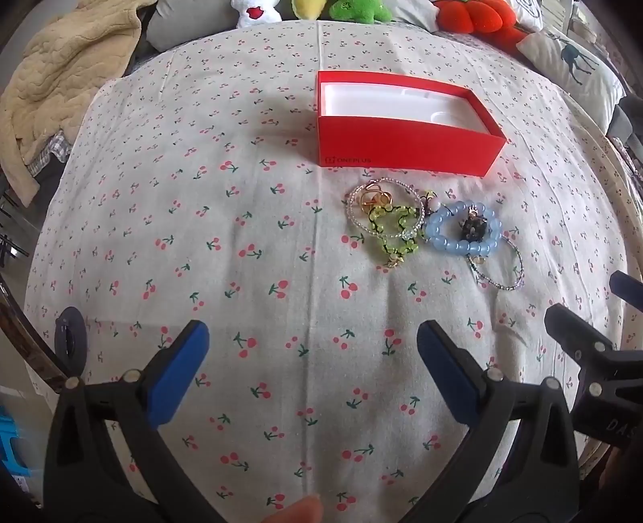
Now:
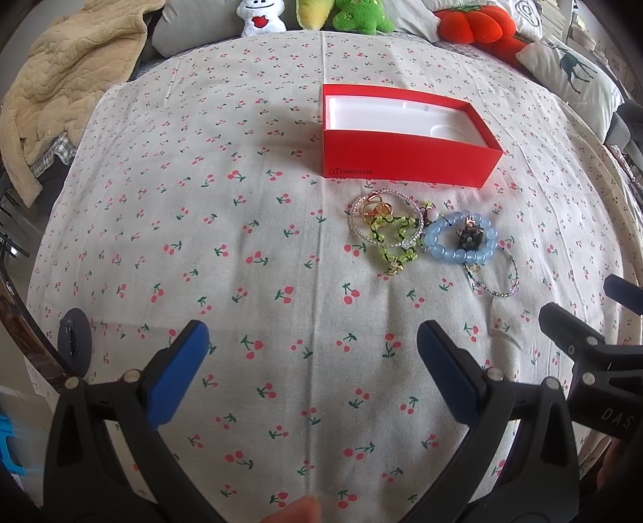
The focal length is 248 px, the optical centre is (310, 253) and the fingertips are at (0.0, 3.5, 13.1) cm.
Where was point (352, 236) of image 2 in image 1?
[350, 227]
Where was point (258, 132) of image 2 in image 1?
[252, 122]
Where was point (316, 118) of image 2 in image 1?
[312, 106]
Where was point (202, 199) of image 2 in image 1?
[195, 192]
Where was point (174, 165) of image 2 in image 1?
[166, 157]
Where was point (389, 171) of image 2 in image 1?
[388, 159]
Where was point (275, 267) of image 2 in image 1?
[270, 261]
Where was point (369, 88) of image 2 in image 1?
[367, 74]
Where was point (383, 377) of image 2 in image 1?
[383, 376]
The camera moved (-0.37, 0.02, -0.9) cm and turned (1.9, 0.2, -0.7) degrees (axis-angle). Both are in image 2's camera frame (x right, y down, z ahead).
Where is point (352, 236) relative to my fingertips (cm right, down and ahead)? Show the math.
Match in image 1: (350, 227)
Lens distortion: small
With the camera's turn undone = (350, 227) rotated by (-1.9, -0.2, 0.7) degrees = (349, 236)
Parallax in x = 349 - 352 = -3 px, too small to triangulate
Depth ≈ 19.5 cm
Right of the camera = (x - centre x) × depth / focal length = (352 - 310) × 19.5 / 248 = 3.3 cm
Down from the camera = (y - centre y) × depth / focal length = (236 - 253) × 19.5 / 248 = -1.3 cm
From the fingertips = (right, down, depth) - fingertips = (3.3, -1.3, 19.5) - (0.0, 3.5, 13.1) = (3.3, -4.8, 6.4) cm
If I closed now, would that point be between the fingertips? no
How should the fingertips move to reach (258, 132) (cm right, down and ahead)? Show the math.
Match in image 1: (252, 122)
Lens distortion: too large to triangulate
Depth ≈ 25.4 cm
Right of the camera ≈ -5.9 cm
Down from the camera ≈ -13.8 cm
From the fingertips = (right, down, depth) - fingertips = (-5.9, -13.8, 25.4) - (0.0, 3.5, 13.1) = (-5.9, -17.3, 12.3) cm
If I closed now, would that point be between the fingertips? no
